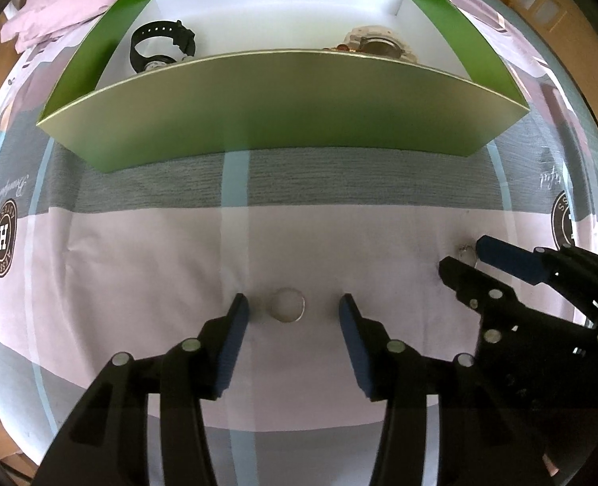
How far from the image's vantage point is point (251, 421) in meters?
0.108

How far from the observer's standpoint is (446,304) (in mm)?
126

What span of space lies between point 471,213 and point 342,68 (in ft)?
0.422

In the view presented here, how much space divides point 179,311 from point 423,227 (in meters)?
0.144

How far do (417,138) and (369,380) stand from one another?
0.422ft

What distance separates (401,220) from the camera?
13.1 centimetres

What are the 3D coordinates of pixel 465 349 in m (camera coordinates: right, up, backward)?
(0.109, -0.070, -0.122)

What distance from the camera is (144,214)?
0.120m

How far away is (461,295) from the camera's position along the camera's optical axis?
3.98 inches

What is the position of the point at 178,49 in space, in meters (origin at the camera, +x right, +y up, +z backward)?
(-0.100, 0.162, -0.138)

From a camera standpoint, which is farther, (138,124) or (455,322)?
(455,322)

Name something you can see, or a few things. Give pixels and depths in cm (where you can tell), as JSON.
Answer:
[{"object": "plain silver ring", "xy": [287, 310]}, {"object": "pale watch", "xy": [376, 44], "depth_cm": 12.1}, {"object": "black watch", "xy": [161, 44]}, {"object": "green box", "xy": [276, 103], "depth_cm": 9.2}]

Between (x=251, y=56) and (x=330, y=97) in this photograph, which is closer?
(x=251, y=56)

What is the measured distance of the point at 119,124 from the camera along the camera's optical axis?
81 millimetres

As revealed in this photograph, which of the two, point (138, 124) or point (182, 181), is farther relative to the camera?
point (182, 181)

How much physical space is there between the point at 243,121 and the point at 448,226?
13.3 cm

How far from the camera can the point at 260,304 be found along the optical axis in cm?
11.9

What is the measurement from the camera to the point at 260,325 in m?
0.117
